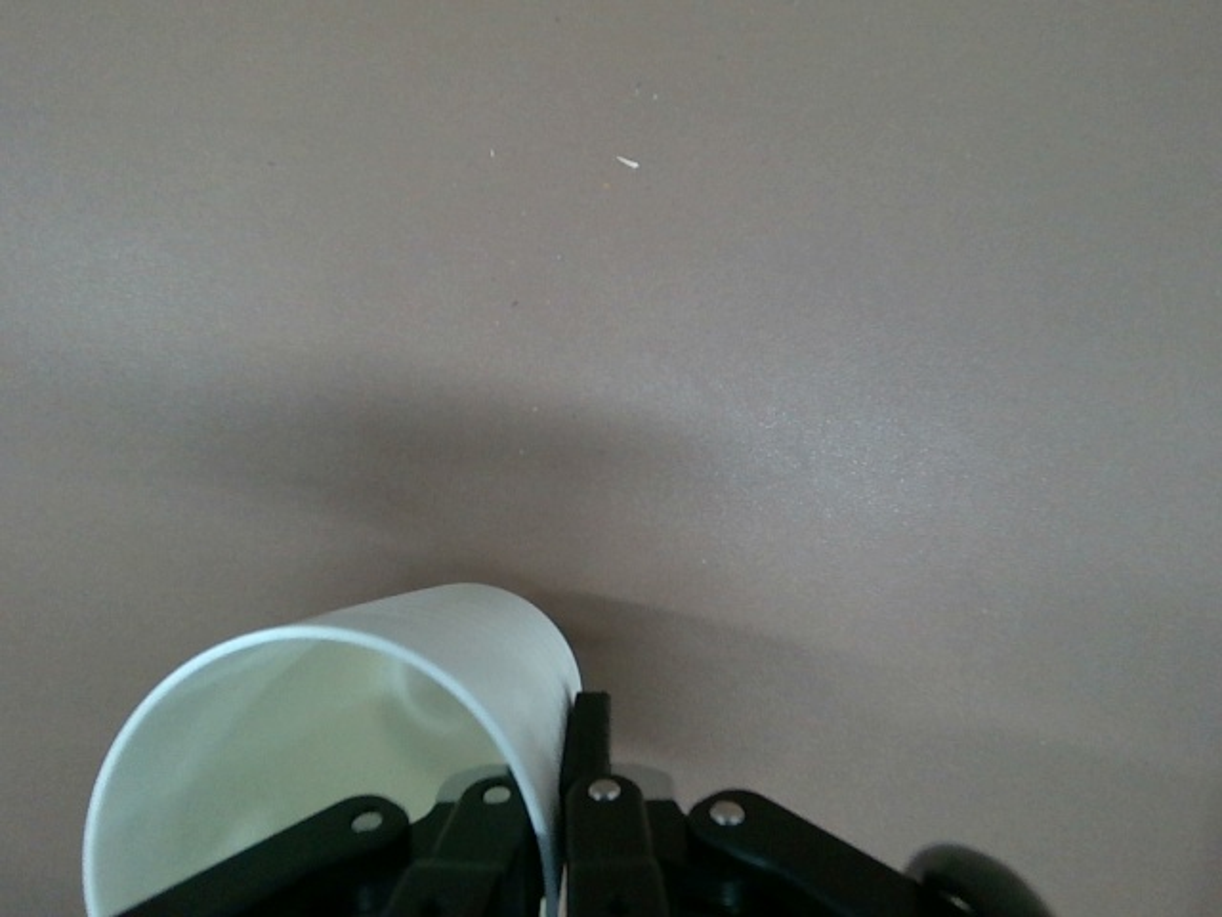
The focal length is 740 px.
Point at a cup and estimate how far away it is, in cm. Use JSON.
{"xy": [392, 696], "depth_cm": 20.2}
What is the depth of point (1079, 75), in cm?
20.5
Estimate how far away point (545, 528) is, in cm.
21.0
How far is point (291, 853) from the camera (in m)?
0.10
